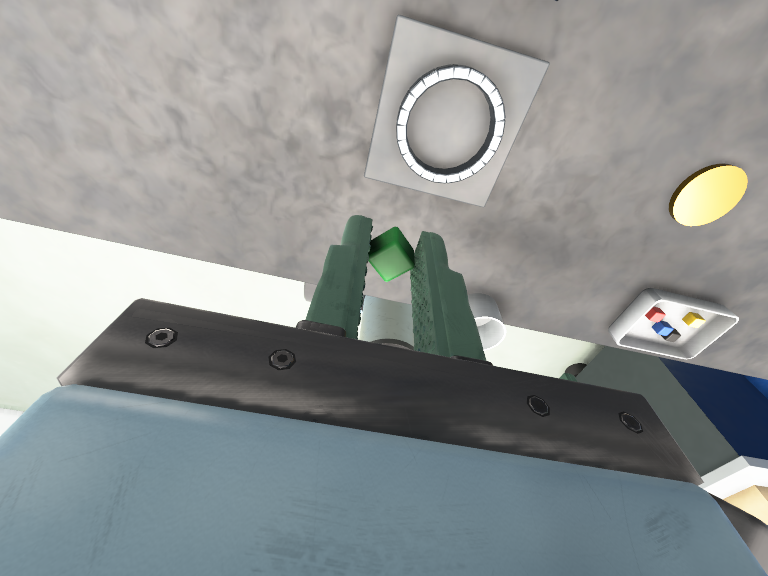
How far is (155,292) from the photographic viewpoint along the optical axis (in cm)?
150.7

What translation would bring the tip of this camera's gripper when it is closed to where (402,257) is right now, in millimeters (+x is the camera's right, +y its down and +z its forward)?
(4, 8, -14)

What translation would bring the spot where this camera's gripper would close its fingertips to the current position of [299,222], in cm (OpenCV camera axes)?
(-11.0, -6.1, 25.9)

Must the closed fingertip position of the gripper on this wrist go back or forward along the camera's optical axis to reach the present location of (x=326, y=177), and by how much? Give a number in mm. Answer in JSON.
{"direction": "forward", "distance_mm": 224}

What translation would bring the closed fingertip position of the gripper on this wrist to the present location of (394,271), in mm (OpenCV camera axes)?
(1, 14, -10)

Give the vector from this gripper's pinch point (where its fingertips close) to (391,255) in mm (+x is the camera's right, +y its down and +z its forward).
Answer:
(-1, 7, -15)

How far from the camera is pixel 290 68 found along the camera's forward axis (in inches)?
12.32

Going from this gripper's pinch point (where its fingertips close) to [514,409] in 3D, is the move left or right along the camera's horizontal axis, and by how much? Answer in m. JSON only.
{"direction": "right", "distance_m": 0.021}

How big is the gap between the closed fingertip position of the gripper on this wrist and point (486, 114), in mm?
237

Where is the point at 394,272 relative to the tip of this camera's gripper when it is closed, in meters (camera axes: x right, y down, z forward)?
(0.001, 0.014, -0.010)

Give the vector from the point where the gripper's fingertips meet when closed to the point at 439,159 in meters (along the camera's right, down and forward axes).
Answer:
(0.054, -0.112, 0.188)

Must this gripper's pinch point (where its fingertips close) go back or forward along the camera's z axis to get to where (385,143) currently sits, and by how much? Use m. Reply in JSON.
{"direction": "forward", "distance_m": 0.181}

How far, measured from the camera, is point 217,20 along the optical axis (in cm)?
29.3

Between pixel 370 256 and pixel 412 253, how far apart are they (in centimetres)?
2.0

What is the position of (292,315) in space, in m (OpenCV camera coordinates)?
(-0.437, 0.131, 1.565)

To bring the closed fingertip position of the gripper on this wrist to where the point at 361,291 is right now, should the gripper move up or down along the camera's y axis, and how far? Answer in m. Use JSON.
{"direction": "down", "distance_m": 0.022}

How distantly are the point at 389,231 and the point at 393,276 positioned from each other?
0.020 m

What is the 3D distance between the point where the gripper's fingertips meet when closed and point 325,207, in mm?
268

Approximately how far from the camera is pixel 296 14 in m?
0.289

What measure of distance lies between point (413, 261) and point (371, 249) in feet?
0.062
